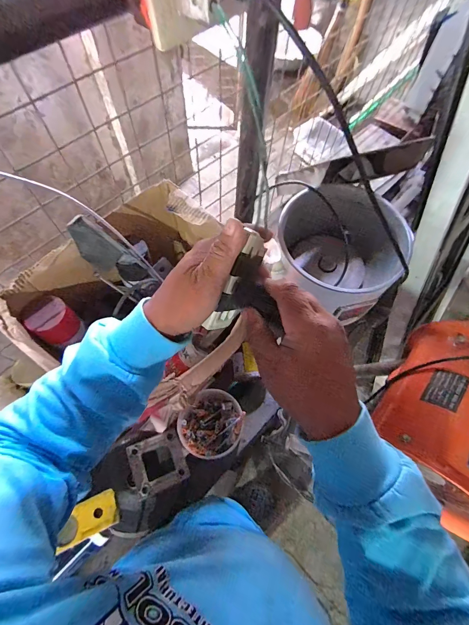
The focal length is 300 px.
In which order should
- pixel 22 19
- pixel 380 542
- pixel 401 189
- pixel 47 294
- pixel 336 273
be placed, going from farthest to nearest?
pixel 401 189
pixel 336 273
pixel 47 294
pixel 22 19
pixel 380 542

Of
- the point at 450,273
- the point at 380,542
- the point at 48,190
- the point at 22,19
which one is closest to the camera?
the point at 380,542

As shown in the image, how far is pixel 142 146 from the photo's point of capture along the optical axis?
0.46m

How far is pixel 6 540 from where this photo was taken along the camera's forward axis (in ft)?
0.70

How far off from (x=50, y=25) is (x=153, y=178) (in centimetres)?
25.1

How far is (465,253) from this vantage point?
1.00 m

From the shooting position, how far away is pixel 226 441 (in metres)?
0.54

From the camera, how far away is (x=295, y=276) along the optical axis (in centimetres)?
60.5

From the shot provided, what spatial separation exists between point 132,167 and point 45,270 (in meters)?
0.21

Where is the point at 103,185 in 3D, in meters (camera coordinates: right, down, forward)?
(-0.195, -0.189, 0.454)

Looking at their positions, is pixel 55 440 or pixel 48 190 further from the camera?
pixel 48 190

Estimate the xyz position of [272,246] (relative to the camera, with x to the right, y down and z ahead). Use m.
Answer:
(0.055, -0.097, 0.443)

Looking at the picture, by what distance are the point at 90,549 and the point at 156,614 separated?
0.36 m

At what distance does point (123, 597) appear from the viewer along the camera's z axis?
0.22 m

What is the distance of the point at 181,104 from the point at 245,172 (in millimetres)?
195

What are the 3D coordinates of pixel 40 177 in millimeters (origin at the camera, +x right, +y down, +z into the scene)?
(-244, -169, 381)

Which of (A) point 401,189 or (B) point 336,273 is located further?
(A) point 401,189

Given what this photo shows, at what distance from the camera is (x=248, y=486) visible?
3.842ft

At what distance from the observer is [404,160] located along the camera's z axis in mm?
661

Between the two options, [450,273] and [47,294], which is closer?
[47,294]

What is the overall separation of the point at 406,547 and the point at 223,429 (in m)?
0.35

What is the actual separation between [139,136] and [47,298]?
29.3cm

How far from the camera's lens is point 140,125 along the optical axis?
17.13 inches
